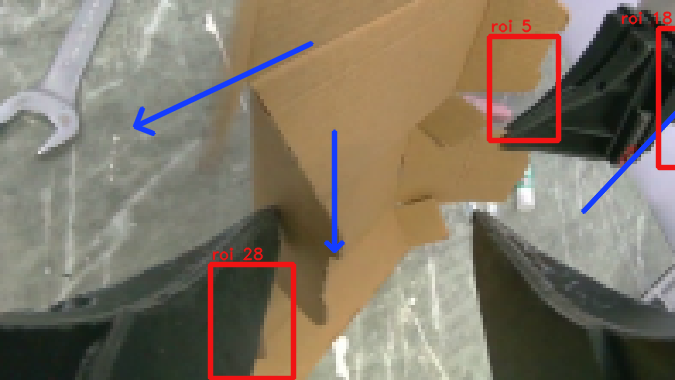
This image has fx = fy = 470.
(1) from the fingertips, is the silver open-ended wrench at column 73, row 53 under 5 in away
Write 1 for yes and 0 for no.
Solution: 0
